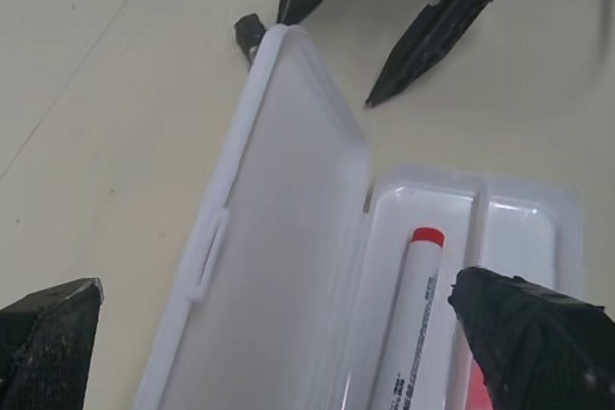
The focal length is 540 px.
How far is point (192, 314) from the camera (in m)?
0.122
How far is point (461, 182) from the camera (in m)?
0.230
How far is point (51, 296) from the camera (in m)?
0.088
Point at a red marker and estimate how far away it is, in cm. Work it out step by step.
Position in the image: (402, 354)
Endpoints: (376, 382), (414, 391)
Size in pixels = sqrt((414 - 376)^2 + (391 - 382)^2) = 39 px
True size: about 1.4 cm
Distance = focal length * true size / size in pixels = 540 * 1.4 / 39 = 19.4 cm
